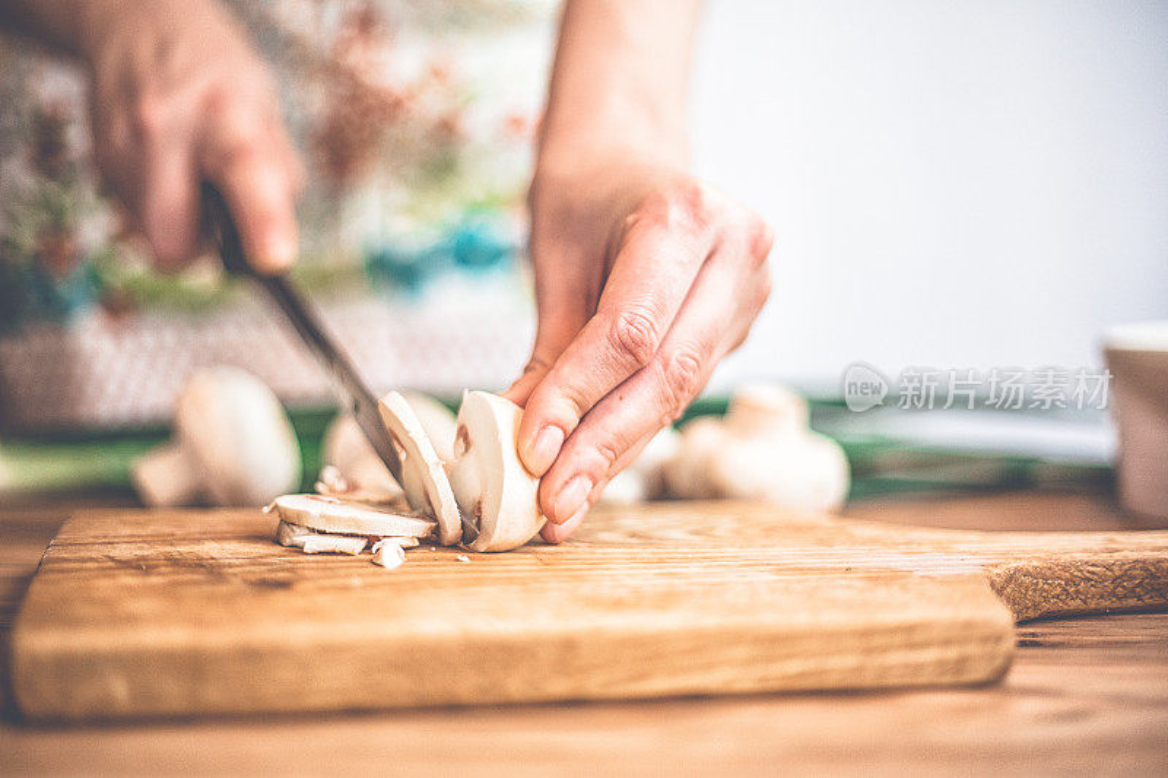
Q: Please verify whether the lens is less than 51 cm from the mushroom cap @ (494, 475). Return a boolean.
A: True
